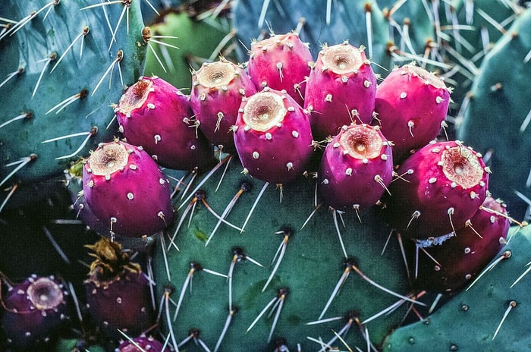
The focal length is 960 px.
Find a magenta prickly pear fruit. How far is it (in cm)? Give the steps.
Location: (437, 190)
Opposite edges: (394, 227), (479, 154)
Span in pixels = √((479 − 394)² + (227 − 154)²) = 112 px
Real span ≈ 6.2 cm
Distance = focal length × real span ÷ span in pixels = 960 × 6.2 ÷ 112 = 53.1 cm
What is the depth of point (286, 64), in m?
0.554
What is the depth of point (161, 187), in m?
0.552
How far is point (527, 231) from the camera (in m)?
0.572
